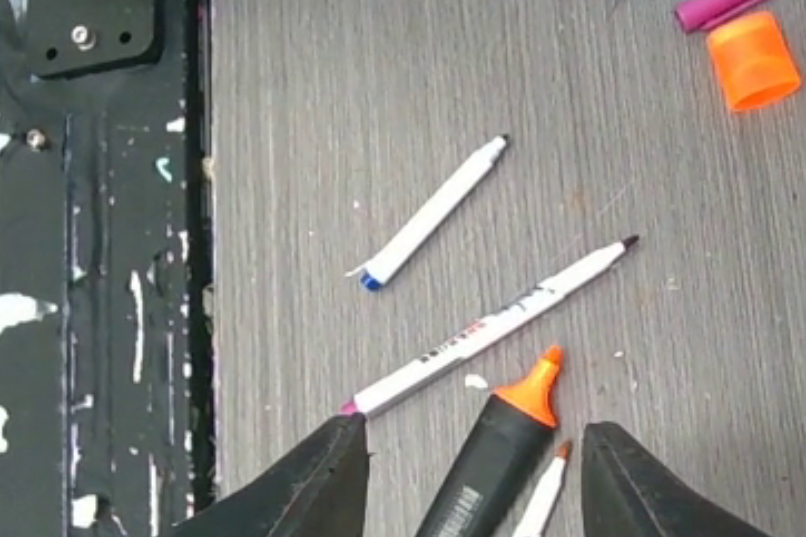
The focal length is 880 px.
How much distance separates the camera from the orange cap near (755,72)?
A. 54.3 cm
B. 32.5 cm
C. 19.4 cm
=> B. 32.5 cm
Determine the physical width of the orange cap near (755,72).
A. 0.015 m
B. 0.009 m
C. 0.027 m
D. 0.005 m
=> C. 0.027 m
